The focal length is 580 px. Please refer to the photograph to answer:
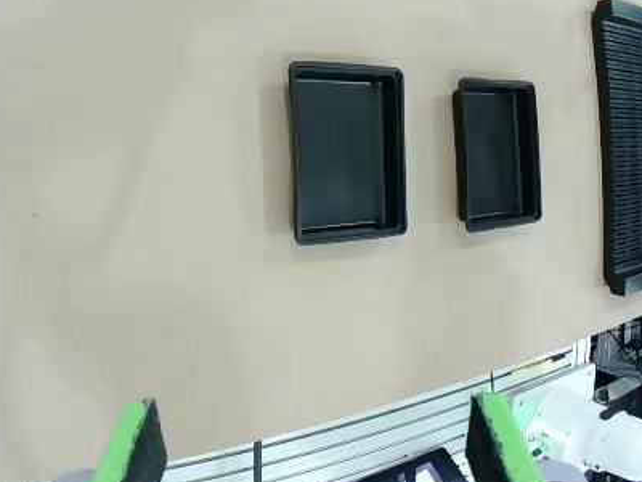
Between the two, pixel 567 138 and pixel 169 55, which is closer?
pixel 169 55

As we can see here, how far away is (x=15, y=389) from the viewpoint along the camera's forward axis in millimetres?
496

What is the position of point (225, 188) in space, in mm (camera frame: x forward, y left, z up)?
(578, 97, 53)

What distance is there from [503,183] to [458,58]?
178 millimetres

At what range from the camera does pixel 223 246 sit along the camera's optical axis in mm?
583

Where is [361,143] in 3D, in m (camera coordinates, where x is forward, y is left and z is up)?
(0.644, -0.046, 0.109)

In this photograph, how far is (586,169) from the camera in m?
0.834

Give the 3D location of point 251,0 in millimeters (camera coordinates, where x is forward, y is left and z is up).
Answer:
(568, 73, 252)

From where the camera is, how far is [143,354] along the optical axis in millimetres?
555

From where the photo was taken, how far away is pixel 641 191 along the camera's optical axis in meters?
0.881

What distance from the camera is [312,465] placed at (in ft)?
2.694

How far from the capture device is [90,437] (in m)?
0.535

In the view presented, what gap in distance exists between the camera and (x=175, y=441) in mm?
577

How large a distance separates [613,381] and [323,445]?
72.93 inches

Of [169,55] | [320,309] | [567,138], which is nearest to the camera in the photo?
[169,55]

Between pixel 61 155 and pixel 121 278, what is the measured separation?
0.433 ft

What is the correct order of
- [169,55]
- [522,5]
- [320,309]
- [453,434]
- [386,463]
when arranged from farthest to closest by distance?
[453,434] → [386,463] → [522,5] → [320,309] → [169,55]

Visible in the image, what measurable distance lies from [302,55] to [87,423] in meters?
0.446

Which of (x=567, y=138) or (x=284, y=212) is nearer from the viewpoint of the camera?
(x=284, y=212)

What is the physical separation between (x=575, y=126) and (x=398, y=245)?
1.222 feet

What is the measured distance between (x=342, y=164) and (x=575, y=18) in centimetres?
48.8

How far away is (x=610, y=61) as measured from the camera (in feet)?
2.677

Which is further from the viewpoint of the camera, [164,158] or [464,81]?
[464,81]
